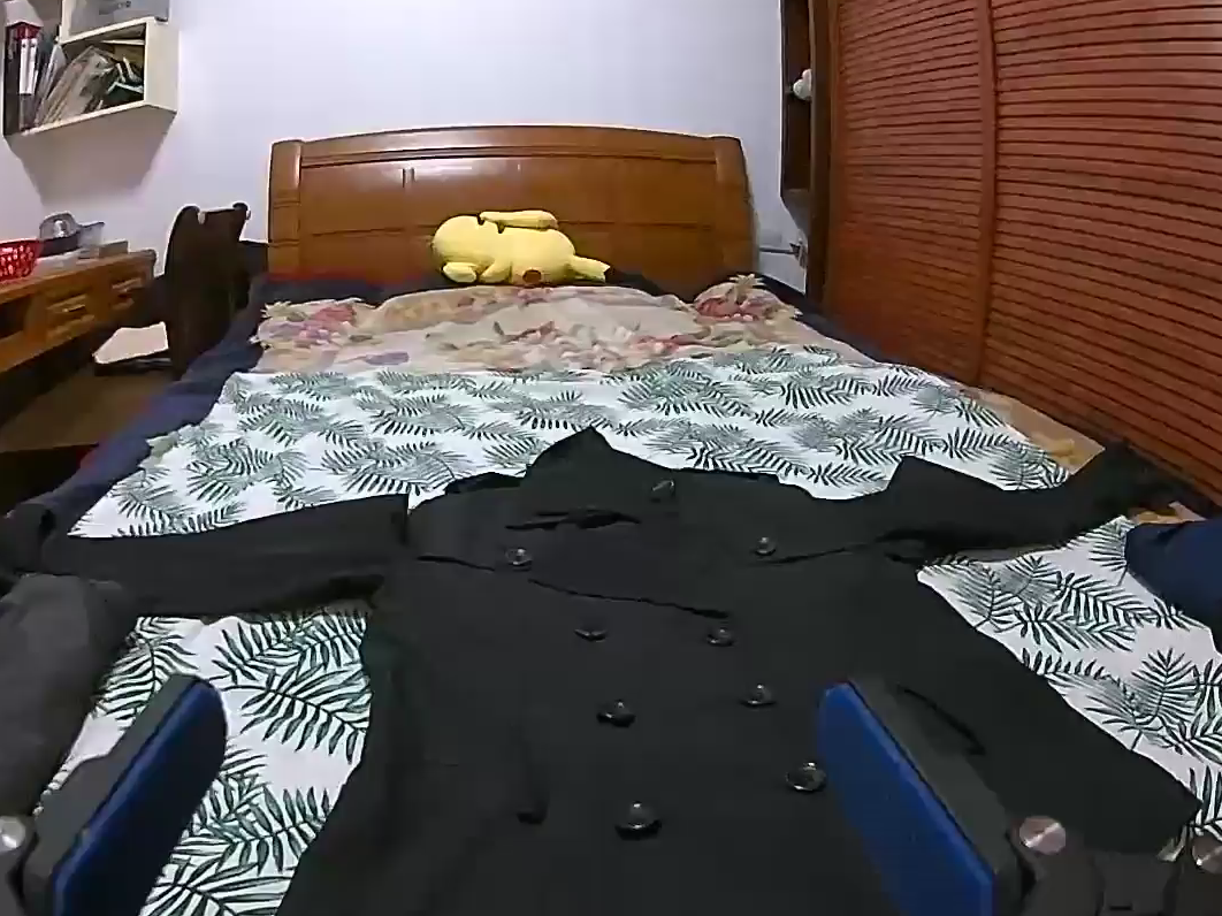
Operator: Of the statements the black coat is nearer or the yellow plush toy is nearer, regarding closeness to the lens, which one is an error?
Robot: The yellow plush toy is nearer
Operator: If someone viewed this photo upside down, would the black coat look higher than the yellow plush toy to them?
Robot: Yes
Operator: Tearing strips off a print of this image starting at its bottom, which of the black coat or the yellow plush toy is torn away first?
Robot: The black coat
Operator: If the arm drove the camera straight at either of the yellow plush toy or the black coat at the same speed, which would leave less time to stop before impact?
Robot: The black coat
